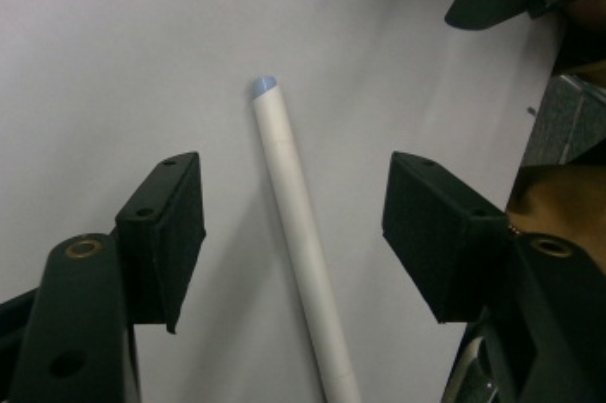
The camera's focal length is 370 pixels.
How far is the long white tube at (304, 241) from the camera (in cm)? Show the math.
Physical size ≈ 1.2 cm
Edge pixels: (288, 245), (318, 238)
Size in pixels = √((318 − 288)² + (245 − 238)²) = 31 px
Depth = focal length × physical size ÷ size in pixels = 370 × 1.2 ÷ 31 = 14.3 cm
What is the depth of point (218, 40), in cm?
16.3
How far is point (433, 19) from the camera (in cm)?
19.0
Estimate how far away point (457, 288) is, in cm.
7.9
